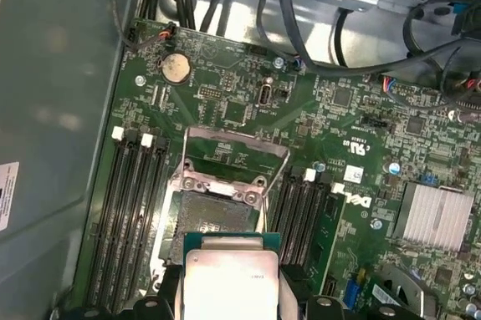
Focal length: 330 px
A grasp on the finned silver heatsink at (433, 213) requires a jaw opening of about 0.048 metres.
